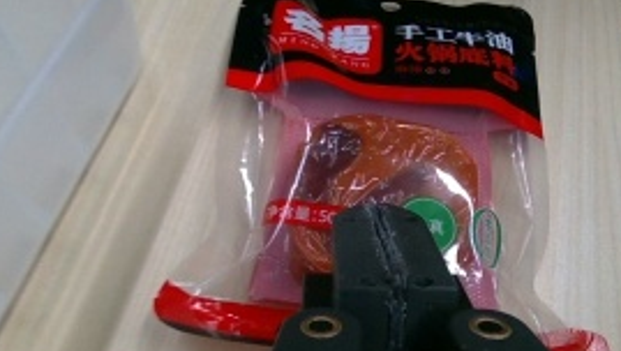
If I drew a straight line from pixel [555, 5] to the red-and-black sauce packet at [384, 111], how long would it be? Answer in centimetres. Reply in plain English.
The real-world distance between pixel [555, 5] and the red-and-black sauce packet at [384, 111] is approximately 11.5 cm.
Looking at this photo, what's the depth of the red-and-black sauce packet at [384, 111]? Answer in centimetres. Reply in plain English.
The camera sees the red-and-black sauce packet at [384, 111] at a depth of 16.4 cm.
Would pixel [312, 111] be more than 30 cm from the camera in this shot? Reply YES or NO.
NO.
